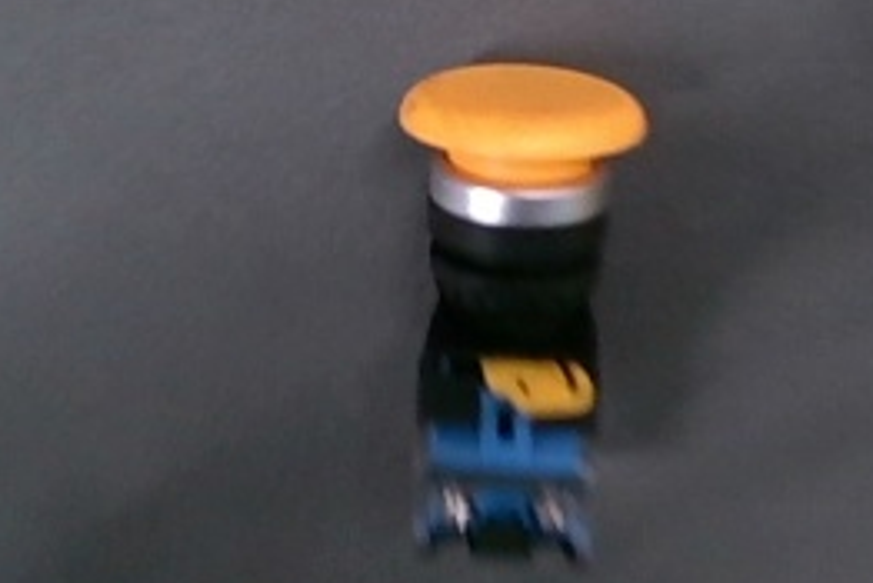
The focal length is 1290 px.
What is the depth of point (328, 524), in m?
0.250
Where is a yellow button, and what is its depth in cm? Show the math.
Location: (514, 124)
Opposite edges: (401, 124), (644, 124)
Size in the image = 644 - 401 = 243 px
True size: about 3.7 cm
Distance = focal length * true size / size in the image = 1290 * 3.7 / 243 = 19.6 cm
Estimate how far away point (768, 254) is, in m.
0.229
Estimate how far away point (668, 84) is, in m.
0.220
